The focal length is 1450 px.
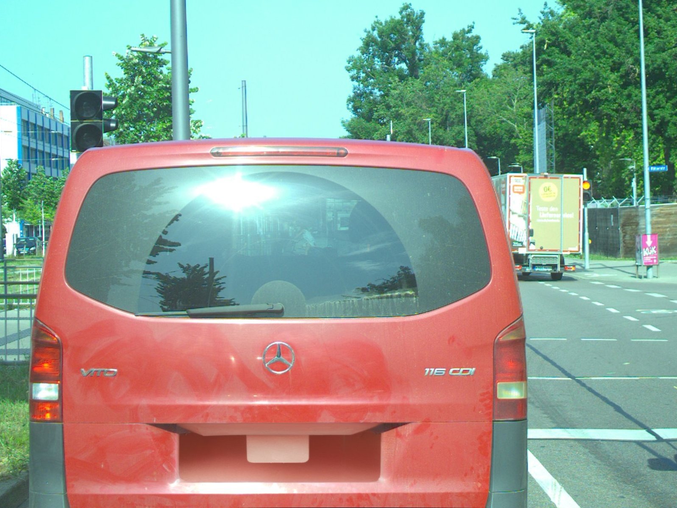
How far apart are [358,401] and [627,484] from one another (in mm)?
4276

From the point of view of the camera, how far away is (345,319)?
497 cm

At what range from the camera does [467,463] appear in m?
5.02

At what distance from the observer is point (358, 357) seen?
497 cm

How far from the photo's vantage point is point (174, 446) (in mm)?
5050

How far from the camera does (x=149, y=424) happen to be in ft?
16.3

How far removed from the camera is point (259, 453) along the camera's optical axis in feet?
17.7

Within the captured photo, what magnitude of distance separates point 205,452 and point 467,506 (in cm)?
92

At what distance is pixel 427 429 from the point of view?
4.97m

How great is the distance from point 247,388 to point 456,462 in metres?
0.76

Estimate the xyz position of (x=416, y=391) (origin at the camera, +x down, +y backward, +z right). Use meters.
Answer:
(0.47, -4.98, 0.27)

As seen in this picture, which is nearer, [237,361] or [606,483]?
[237,361]

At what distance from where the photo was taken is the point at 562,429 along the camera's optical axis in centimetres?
1124

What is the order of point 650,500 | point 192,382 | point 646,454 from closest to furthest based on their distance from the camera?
point 192,382 → point 650,500 → point 646,454

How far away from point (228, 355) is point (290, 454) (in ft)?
1.96

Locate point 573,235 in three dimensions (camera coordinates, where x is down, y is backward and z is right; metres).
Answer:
(-0.52, -40.67, 6.62)

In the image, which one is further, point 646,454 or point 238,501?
point 646,454

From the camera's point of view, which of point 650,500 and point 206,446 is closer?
point 206,446

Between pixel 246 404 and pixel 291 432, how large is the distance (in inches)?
7.2

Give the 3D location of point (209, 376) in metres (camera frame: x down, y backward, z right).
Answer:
(0.42, -4.97, -0.44)

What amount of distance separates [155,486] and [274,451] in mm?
431

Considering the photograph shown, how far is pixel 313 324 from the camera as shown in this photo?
4978 mm

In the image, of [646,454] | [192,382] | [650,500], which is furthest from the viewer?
[646,454]
